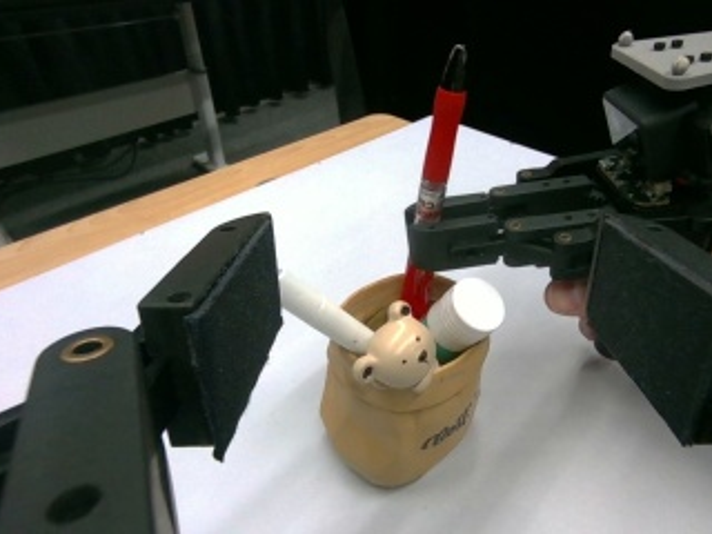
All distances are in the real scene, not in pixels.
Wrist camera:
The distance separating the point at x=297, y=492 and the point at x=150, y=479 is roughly 212 millimeters.
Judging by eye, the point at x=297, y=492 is 243 millimeters from the camera.
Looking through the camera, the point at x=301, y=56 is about 2439 millimeters away.
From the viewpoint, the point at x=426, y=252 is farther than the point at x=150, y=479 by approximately 166 millimeters.
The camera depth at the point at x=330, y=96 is 2571 millimeters.
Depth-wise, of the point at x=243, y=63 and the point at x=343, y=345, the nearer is the point at x=343, y=345.
